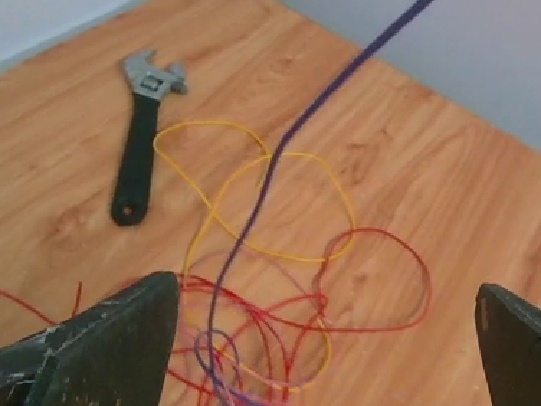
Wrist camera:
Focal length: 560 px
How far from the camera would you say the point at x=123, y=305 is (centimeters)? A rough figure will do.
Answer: Maybe 12cm.
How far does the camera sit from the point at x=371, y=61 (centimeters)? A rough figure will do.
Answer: 60cm from the camera.
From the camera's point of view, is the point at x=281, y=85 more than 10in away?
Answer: Yep
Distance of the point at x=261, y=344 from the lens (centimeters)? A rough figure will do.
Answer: I'd estimate 36cm.
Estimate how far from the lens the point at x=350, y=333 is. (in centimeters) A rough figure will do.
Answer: The point at x=350, y=333 sits about 38cm away.
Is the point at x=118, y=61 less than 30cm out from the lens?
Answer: Nope
